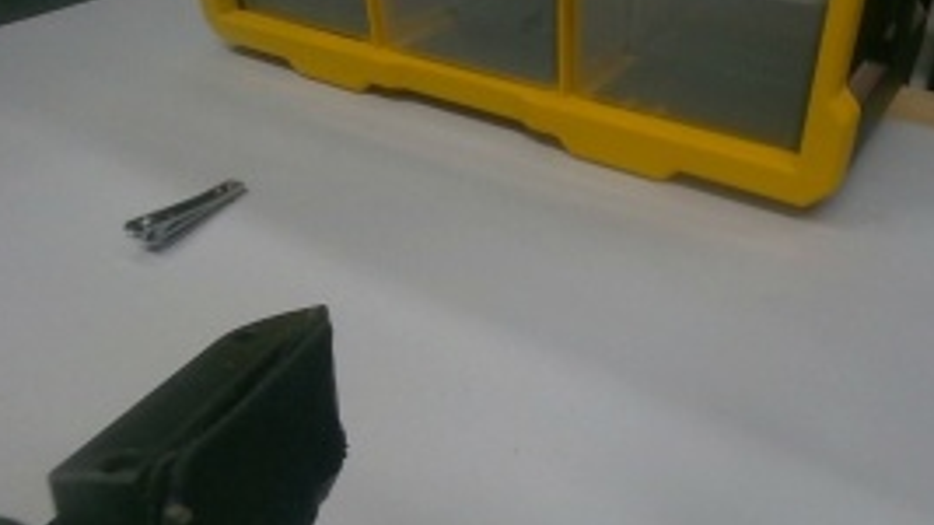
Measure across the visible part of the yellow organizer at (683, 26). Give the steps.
Actual size ≈ 37.7 cm
Opposite edges: (243, 47), (914, 47)
Size in pixels = 914 - 243 = 671 px
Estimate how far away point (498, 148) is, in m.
0.380
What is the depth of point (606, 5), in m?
0.331
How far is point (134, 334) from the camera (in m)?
0.274
